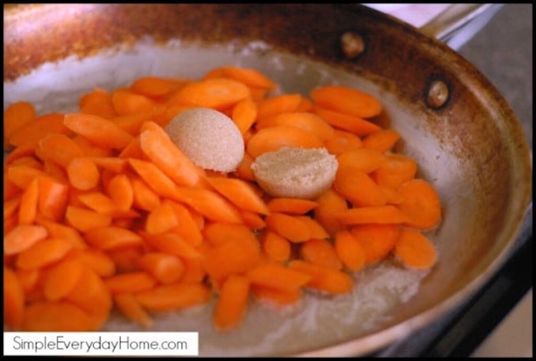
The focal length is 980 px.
Query: I'd like the real length of the sliced carrot @ (211, 93), please. Tell me briefly.
Result: About 4.0 cm, I think.
Query: Could you tell me the width of the pan handle @ (460, 22)? Tell me briefly.
Result: About 2.2 cm across.
Query: How far does the sliced carrot @ (211, 93) lie from the point of view of this shot? Tell me briefly.
Result: 50.1 cm or so.
